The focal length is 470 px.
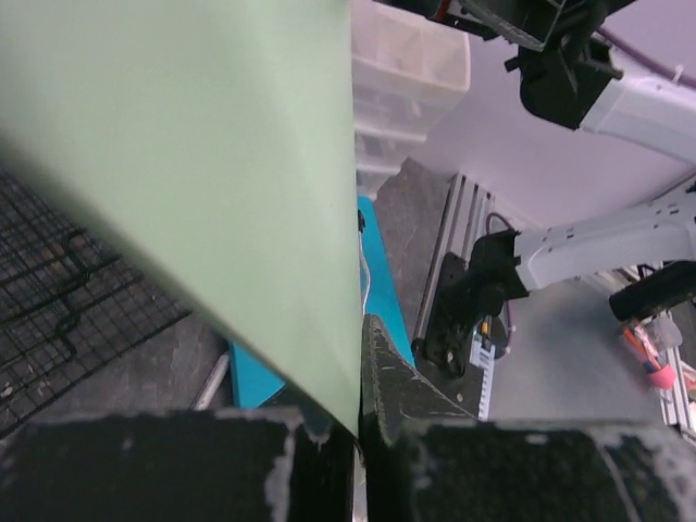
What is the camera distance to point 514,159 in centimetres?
82.9

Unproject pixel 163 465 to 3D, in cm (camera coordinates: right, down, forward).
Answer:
(-1.3, 1.4, 3.2)

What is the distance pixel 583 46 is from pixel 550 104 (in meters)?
0.05

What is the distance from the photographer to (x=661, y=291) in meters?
0.82

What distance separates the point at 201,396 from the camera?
0.46 metres

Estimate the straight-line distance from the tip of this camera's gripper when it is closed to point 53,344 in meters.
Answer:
0.39

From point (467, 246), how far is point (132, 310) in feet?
1.70

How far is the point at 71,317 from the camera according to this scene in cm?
44.7

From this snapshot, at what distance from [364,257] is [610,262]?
300 millimetres

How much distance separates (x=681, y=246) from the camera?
0.47 m

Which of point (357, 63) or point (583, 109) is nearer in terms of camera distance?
point (583, 109)

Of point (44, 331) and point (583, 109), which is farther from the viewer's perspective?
point (44, 331)

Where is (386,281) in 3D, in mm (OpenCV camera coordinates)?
(53, 27, 642)

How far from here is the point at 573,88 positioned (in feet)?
1.22

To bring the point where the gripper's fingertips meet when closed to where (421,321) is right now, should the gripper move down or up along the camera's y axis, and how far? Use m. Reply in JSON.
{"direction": "down", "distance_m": 0.065}

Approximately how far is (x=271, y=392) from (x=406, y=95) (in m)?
0.36

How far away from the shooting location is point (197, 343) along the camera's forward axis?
491mm

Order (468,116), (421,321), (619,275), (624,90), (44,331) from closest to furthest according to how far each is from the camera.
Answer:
(624,90), (44,331), (421,321), (468,116), (619,275)

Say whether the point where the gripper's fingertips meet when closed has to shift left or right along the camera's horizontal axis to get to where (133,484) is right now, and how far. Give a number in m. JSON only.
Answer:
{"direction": "left", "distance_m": 0.018}

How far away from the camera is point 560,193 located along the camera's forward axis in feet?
2.79

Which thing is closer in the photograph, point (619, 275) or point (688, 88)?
point (688, 88)

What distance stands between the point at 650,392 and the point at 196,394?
0.79m

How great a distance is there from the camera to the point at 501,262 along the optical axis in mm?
561

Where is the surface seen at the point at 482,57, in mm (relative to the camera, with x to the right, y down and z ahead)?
(208, -316, 718)

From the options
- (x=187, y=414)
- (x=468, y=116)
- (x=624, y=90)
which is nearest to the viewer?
(x=187, y=414)

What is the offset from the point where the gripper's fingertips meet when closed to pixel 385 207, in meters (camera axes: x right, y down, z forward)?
(0.055, -0.103, 0.586)

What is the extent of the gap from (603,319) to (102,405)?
0.83 meters
